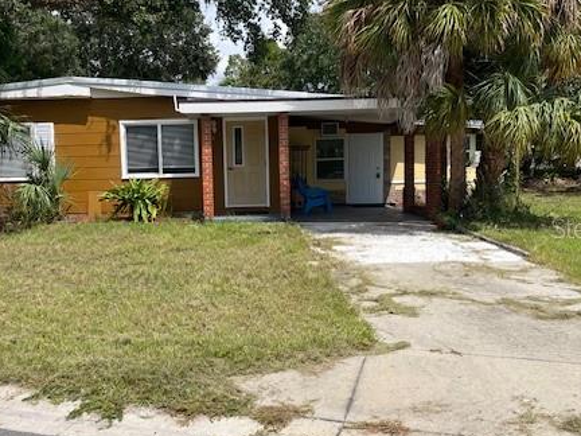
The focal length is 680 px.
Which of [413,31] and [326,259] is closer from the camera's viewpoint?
[326,259]

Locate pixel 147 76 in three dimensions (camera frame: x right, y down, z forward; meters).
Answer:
(-5.36, -5.31, 25.24)

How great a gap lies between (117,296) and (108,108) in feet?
27.2

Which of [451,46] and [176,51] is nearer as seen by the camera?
[451,46]

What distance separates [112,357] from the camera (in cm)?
513

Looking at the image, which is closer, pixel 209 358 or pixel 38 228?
pixel 209 358

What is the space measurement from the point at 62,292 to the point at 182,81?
20.8 meters

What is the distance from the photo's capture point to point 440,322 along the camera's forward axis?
20.7ft

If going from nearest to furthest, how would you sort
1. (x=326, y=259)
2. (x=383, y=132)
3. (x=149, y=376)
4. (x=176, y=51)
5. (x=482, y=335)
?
(x=149, y=376) < (x=482, y=335) < (x=326, y=259) < (x=383, y=132) < (x=176, y=51)

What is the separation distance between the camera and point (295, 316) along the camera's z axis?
6304 mm

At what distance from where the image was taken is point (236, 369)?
4.94 meters

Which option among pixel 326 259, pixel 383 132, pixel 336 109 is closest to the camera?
pixel 326 259

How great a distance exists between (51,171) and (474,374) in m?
11.0

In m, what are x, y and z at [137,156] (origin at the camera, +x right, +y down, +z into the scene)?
(-3.37, -1.35, 14.85)

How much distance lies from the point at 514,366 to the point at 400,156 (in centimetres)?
1450

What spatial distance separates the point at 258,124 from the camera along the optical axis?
610 inches

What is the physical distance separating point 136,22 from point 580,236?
37.7ft

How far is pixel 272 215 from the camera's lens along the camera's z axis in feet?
47.9

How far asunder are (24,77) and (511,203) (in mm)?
16049

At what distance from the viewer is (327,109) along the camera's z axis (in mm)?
13565

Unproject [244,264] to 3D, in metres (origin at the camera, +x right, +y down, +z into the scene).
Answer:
(-0.62, 0.61, 8.98)

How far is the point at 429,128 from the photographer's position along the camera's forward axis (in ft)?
40.5

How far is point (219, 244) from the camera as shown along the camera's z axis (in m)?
10.9
